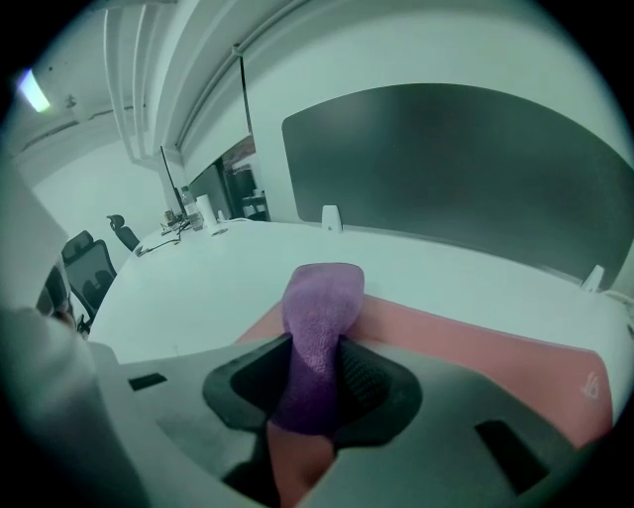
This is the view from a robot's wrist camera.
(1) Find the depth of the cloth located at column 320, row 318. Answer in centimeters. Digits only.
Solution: 8.5
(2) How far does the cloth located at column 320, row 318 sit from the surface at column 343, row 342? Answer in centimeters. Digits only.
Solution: 2.0
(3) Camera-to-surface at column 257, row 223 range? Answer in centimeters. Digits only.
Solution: 48.4
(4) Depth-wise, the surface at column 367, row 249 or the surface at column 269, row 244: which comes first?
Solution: surface at column 367, row 249
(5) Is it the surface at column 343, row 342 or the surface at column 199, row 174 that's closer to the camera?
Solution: surface at column 343, row 342
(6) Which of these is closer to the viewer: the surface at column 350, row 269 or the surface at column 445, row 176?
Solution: surface at column 350, row 269
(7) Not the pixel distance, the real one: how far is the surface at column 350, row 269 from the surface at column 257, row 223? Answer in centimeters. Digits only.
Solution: 44.7
